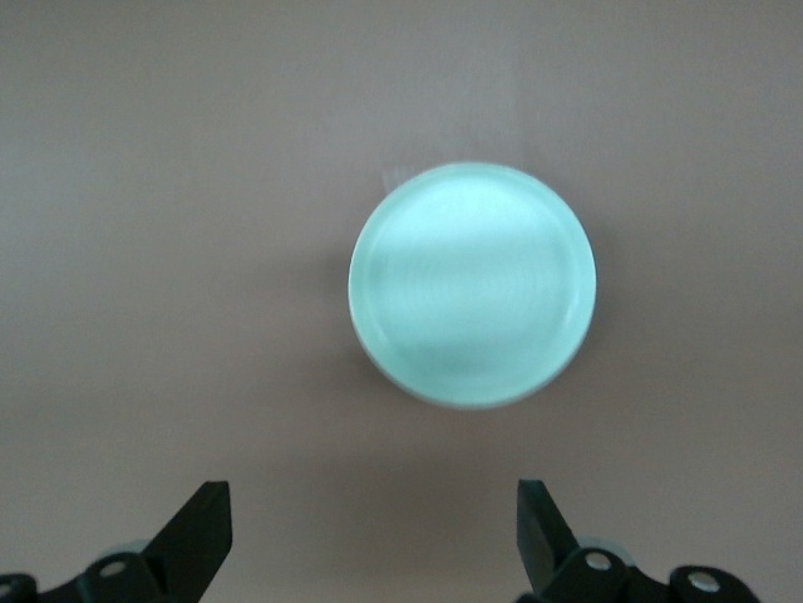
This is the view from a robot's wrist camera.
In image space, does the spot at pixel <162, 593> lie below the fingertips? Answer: Yes
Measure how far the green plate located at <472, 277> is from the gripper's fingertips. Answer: About 23.4cm
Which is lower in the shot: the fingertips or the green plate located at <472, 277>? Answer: The fingertips
